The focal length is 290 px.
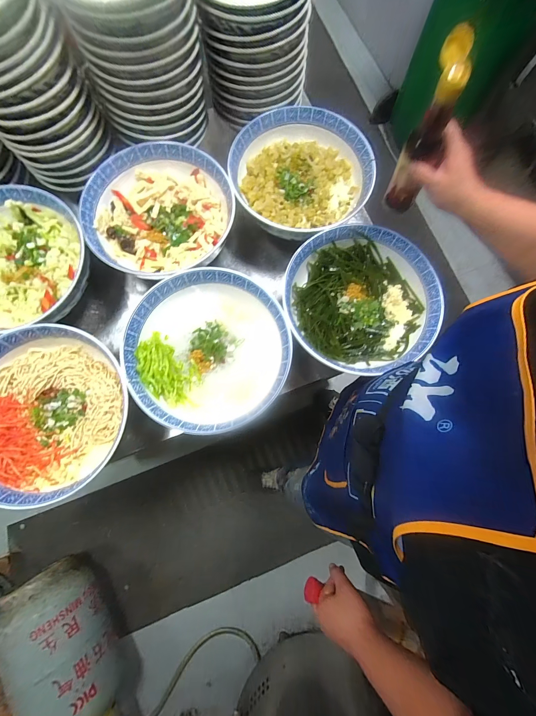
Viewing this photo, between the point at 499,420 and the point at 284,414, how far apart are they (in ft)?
3.862

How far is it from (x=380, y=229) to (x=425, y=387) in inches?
16.46

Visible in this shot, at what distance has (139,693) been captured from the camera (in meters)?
1.090

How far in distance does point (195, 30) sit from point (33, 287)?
559 mm

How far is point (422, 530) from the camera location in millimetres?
221

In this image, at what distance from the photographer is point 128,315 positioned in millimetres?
665

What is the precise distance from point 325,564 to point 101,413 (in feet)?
3.851

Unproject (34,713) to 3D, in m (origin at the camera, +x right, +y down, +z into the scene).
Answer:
(-0.679, 1.033, 0.835)

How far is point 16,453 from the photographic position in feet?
1.602

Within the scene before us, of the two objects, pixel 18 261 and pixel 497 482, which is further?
pixel 18 261

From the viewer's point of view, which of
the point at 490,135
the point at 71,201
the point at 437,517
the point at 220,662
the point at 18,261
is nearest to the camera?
the point at 437,517

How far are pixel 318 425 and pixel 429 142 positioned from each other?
3.725 feet

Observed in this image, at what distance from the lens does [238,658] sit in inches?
46.92

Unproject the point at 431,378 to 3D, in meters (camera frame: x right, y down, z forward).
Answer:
(0.160, 0.020, 0.281)

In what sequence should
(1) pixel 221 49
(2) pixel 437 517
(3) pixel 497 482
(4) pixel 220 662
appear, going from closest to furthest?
(3) pixel 497 482 → (2) pixel 437 517 → (1) pixel 221 49 → (4) pixel 220 662

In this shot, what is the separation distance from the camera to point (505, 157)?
1405 mm

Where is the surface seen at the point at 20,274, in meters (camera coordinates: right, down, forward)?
(-0.491, -0.166, 0.569)

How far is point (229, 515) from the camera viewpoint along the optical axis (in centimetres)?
132.8

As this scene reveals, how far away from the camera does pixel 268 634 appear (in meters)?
1.223

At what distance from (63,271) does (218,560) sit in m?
1.287

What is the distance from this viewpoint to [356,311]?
0.604 m

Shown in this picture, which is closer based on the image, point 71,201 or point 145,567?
point 71,201

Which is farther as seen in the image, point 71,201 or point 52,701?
point 52,701
